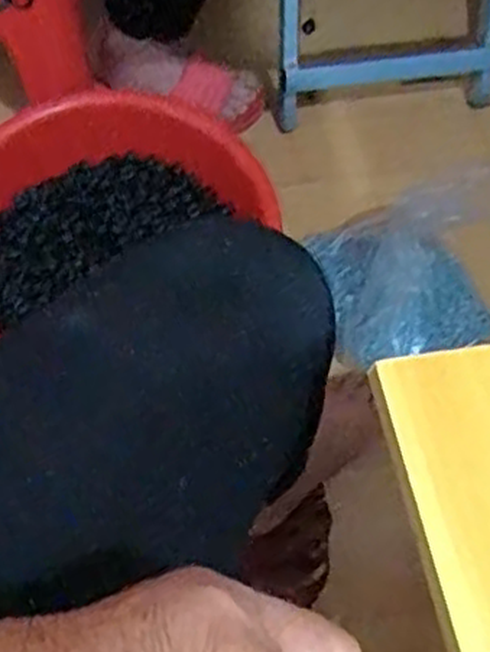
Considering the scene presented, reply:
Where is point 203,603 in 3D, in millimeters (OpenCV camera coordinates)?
(-12, 79, 241)

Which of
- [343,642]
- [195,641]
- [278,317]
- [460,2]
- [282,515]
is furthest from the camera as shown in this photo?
[460,2]

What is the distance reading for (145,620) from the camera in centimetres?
23.7

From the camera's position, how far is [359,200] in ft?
3.39

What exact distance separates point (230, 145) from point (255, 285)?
22.95 inches

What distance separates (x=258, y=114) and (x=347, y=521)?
524 mm

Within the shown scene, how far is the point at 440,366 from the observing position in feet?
1.25

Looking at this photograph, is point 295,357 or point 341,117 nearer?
point 295,357

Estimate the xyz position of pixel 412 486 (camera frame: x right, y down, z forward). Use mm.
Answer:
(70, 67, 359)

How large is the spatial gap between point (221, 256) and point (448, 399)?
12.5cm

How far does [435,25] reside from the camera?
1.25 metres

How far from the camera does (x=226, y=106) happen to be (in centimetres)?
105.4

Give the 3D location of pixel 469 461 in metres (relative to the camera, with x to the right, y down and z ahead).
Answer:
(0.096, 0.058, 0.366)

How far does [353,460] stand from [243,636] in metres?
0.63

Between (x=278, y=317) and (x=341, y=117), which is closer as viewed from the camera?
(x=278, y=317)

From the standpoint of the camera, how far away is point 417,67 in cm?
104.4

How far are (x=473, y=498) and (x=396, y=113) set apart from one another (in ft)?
2.69

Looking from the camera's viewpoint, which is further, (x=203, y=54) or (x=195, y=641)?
(x=203, y=54)

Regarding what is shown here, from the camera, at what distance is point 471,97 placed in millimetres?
1104

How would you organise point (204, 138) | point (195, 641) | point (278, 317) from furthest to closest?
point (204, 138), point (278, 317), point (195, 641)

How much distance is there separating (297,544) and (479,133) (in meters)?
0.61

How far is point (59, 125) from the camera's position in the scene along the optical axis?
893mm

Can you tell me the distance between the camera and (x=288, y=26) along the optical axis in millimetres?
990
